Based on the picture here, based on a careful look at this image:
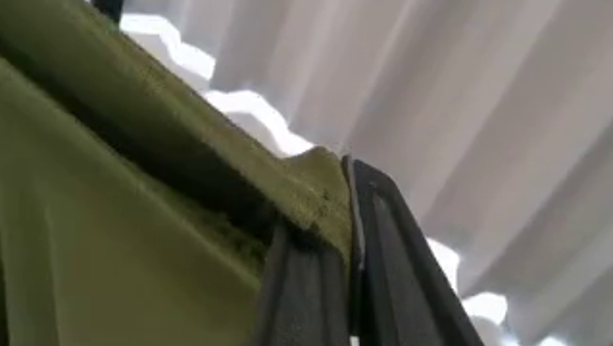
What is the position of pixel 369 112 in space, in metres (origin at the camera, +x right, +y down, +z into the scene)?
(0.143, -0.137, 1.432)

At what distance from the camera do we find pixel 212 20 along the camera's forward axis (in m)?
1.64

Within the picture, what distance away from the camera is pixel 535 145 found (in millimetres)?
1246

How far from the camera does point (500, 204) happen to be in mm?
1341

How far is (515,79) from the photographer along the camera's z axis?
121.9 centimetres

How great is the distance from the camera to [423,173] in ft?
4.74

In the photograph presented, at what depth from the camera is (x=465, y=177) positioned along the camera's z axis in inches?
54.07

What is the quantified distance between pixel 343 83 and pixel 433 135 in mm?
249

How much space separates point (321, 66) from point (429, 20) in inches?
12.18

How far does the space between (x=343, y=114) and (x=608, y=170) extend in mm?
604

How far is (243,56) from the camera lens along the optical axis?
5.292ft

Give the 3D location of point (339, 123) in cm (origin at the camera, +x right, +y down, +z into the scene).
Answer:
(7.8, -11.9, 153.4)

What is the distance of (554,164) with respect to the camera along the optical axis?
4.009 ft

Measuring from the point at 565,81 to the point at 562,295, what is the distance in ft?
1.45

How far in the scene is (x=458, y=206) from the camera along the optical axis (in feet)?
4.65

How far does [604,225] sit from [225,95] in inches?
37.94

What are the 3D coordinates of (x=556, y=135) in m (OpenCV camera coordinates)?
(0.478, -0.071, 1.207)
